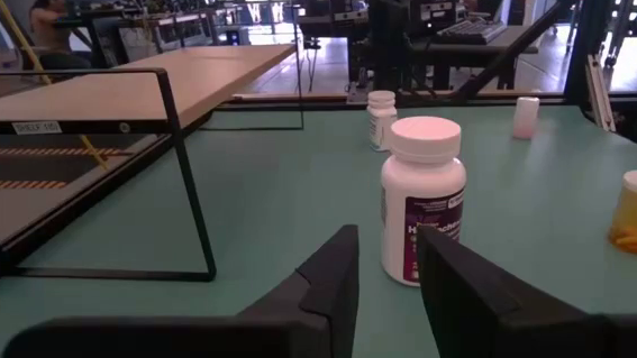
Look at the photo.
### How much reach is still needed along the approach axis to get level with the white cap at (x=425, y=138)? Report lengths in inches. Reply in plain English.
Ignoring sideways offset, the white cap at (x=425, y=138) is ahead of the fingertips along the gripper's pointing direction by 6.0in.

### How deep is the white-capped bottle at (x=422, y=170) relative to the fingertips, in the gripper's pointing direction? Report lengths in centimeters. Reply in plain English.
Projected onto the approach axis, the distance from the fingertips to the white-capped bottle at (x=422, y=170) comes to 15.4cm.

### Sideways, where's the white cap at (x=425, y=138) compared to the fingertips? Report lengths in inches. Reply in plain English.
The sideways correction needed to align the end effector with the white cap at (x=425, y=138) is 1.5in right.

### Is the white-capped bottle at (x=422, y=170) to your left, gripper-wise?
Nope

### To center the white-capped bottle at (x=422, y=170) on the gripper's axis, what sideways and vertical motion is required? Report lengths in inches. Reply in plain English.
To line the gripper up with the white-capped bottle at (x=422, y=170) in its own frame, it should move 1.5in right and 1.1in down.

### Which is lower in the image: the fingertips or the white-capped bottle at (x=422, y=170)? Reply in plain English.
In the image, the fingertips appear lower than the white-capped bottle at (x=422, y=170).

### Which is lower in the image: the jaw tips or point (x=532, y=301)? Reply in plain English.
Point (x=532, y=301) is lower in the image.

